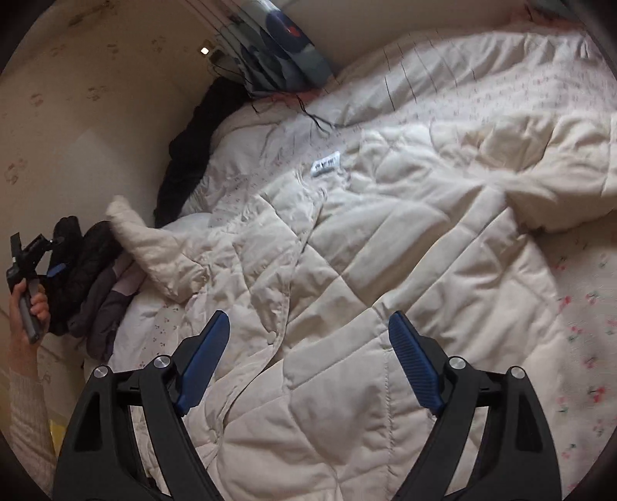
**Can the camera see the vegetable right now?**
No

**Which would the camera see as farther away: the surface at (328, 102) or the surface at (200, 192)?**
The surface at (200, 192)

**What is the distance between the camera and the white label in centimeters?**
43.0 cm

